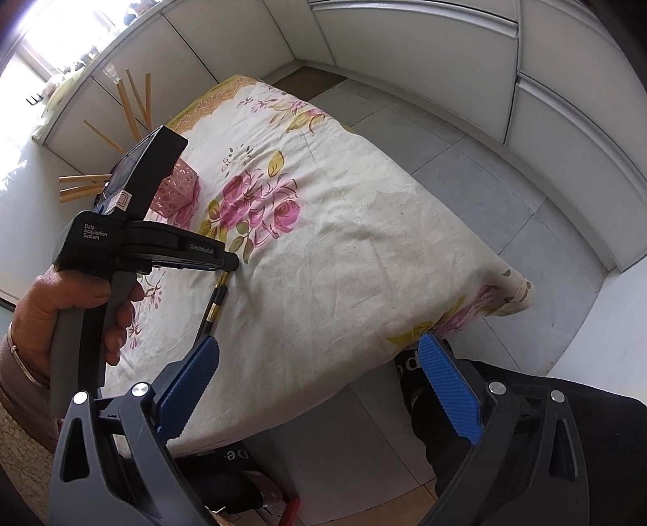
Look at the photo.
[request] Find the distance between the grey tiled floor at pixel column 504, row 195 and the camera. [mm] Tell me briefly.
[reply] The depth is 476 mm.
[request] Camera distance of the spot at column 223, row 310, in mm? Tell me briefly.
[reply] Somewhere near 243 mm.
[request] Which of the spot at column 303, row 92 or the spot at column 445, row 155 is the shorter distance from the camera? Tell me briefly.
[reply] Going with the spot at column 445, row 155.
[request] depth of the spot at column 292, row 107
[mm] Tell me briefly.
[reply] 344 mm or so.
